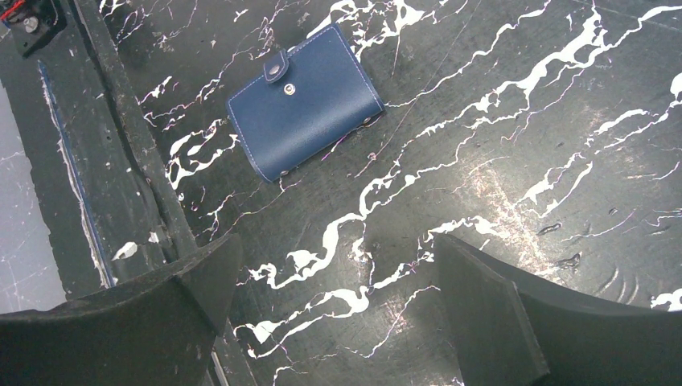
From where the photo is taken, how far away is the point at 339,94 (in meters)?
0.242

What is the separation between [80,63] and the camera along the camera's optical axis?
1.228 feet

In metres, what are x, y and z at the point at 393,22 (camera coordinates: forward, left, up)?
(0.259, -0.039, 0.130)

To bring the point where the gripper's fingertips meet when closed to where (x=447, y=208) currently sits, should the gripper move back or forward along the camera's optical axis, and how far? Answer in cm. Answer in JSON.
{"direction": "forward", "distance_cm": 8.1}

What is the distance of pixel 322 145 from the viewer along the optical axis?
0.253m

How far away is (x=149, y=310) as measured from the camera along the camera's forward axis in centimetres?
7.9

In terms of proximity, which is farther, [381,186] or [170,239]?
[170,239]

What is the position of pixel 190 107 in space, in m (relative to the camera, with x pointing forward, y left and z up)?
(0.313, 0.136, 0.080)

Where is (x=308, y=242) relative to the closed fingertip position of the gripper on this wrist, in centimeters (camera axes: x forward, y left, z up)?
(10.9, 2.3, -1.5)

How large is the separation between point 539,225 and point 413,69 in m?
0.134

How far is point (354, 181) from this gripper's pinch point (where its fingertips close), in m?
0.109

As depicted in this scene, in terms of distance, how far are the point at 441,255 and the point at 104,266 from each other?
12.57 inches

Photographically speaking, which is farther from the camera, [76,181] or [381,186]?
[76,181]

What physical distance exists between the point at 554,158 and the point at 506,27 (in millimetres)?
94

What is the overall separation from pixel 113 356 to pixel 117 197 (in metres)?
0.317

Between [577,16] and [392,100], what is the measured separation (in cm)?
12.6

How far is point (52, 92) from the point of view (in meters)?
0.381

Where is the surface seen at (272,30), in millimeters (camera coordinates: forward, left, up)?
(294, 59, 140)

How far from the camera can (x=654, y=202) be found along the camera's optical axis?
19.4cm

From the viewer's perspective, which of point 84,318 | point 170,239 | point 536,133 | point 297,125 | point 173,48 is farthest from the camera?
point 173,48

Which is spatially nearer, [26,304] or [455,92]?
[455,92]

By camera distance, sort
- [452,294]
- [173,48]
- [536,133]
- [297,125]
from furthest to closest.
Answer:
[173,48] > [297,125] > [536,133] > [452,294]

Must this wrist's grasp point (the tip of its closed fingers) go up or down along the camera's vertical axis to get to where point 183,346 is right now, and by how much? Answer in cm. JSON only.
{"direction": "down", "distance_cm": 2.2}

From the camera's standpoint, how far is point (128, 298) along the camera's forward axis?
0.078m

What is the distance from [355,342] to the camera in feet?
0.781

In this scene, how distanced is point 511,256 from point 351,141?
0.132m

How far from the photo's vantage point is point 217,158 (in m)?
0.295
